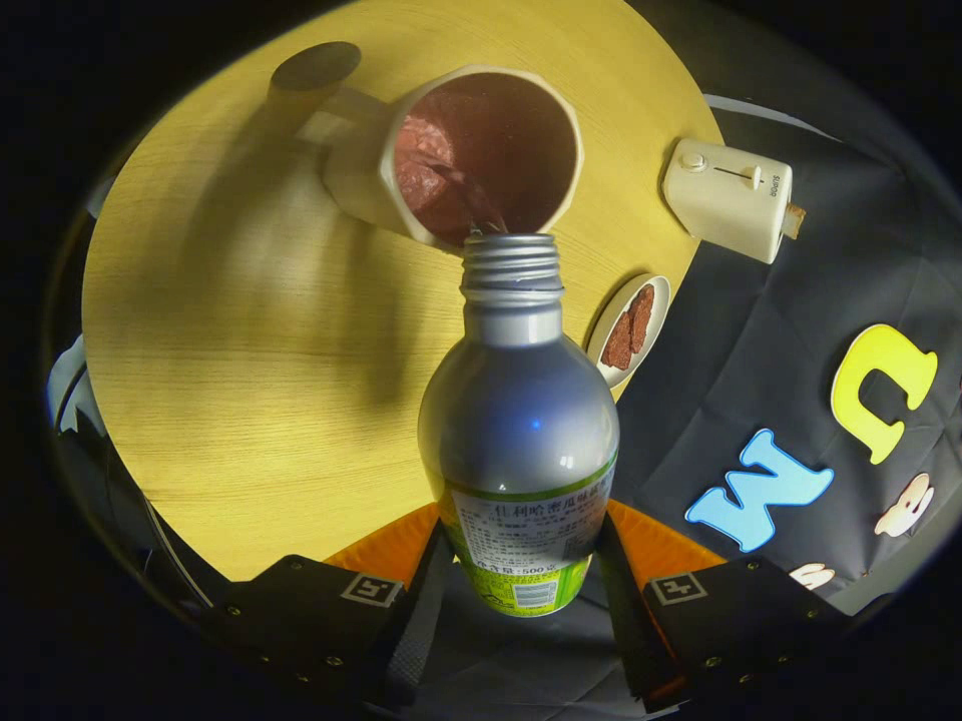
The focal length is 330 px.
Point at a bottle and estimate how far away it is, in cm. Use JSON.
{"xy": [518, 417], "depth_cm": 7.8}
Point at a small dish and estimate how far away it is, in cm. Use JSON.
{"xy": [621, 301], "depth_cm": 40.4}
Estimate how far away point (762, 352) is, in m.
0.571
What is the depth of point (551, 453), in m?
0.079
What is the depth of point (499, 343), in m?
0.084
